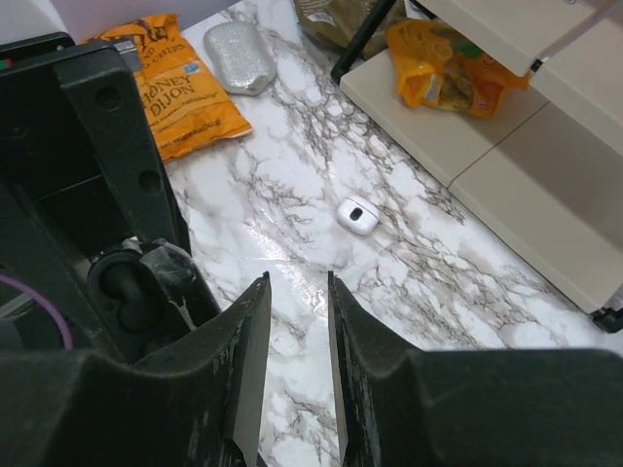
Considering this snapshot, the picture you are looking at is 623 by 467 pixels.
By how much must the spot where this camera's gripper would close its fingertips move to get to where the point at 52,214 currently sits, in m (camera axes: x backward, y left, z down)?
(-0.008, 0.103, -0.028)

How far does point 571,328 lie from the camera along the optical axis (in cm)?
46.7

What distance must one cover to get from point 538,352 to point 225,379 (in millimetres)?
58

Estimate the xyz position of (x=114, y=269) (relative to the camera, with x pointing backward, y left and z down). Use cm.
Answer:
(-14.0, 7.4, 1.3)

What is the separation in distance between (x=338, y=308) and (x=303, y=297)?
0.38 m

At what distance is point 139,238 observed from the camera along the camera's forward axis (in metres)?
0.15

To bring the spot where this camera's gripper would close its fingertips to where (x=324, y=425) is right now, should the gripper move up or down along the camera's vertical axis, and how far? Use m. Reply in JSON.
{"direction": "down", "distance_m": 0.194}

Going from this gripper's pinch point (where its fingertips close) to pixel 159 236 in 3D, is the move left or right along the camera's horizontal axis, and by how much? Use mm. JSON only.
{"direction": "left", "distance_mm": 55}

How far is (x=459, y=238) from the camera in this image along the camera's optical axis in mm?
511

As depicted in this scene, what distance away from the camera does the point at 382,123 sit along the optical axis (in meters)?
0.56

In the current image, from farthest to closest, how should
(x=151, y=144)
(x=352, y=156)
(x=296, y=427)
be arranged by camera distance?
(x=352, y=156), (x=296, y=427), (x=151, y=144)

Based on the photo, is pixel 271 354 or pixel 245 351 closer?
pixel 245 351

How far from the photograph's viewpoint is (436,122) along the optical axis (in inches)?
21.58

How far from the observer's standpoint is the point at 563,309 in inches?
18.71

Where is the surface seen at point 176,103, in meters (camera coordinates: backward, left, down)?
(-0.542, 0.196, -0.188)

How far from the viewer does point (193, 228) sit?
51.6 centimetres

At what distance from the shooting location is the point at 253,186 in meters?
0.54

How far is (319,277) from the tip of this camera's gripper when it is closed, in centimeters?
34.4

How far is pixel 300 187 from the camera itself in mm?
539

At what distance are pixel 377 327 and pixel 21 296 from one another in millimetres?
545

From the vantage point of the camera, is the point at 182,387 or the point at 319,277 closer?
the point at 182,387

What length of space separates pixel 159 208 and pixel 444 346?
1.331 ft

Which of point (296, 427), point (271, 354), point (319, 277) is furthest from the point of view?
point (319, 277)

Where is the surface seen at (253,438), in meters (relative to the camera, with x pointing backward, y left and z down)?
(-0.106, 0.017, 0.057)

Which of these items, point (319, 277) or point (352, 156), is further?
point (352, 156)

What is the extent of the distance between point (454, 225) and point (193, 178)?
37.0 cm

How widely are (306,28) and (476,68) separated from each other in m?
0.28
